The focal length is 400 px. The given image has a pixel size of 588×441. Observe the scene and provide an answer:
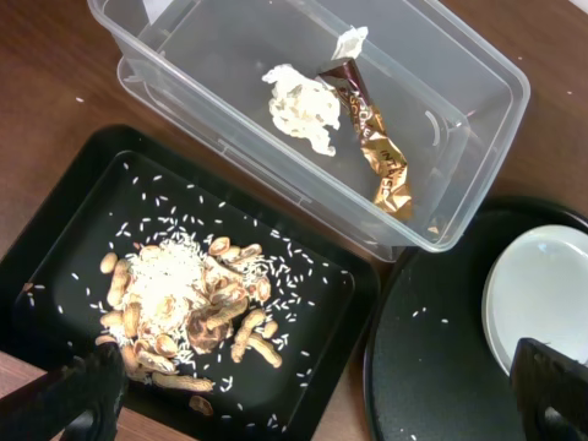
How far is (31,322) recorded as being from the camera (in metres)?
0.33

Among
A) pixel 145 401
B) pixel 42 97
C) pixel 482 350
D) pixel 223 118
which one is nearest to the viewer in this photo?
pixel 223 118

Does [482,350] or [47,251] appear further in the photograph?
[482,350]

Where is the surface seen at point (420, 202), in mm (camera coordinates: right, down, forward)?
(132, -18, 406)

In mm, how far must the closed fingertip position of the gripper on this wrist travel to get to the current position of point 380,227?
238

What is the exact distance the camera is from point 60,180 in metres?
0.32

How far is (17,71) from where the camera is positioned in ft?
1.17

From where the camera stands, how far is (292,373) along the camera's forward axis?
1.186ft

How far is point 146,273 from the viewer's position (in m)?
0.35

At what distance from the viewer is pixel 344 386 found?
0.37 metres

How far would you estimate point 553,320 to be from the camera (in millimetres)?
417

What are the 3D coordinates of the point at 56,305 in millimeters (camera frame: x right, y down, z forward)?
(-190, 69, 332)

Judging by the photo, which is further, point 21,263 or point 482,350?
point 482,350

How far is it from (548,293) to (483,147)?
19.7 cm

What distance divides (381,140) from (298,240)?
0.12m

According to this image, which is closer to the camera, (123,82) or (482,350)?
(123,82)

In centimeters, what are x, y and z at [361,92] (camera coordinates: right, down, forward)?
(5.8, -10.8, 33.2)

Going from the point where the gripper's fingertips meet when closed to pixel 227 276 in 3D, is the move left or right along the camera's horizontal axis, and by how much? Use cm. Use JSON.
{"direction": "left", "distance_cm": 6.4}

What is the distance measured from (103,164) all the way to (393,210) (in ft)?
0.86

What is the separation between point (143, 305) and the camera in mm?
340

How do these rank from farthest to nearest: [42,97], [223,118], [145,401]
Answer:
[42,97]
[145,401]
[223,118]

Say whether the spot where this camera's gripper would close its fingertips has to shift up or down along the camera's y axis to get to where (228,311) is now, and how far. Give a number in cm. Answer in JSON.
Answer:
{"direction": "down", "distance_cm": 4.4}

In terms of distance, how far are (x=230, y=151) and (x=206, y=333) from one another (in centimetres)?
16.1

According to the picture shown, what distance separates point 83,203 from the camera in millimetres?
346

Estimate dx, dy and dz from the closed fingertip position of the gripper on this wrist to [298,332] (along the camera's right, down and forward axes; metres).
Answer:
(-0.001, 0.069, 0.272)

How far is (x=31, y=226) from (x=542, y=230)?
1.573 feet

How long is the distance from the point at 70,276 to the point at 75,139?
117 millimetres
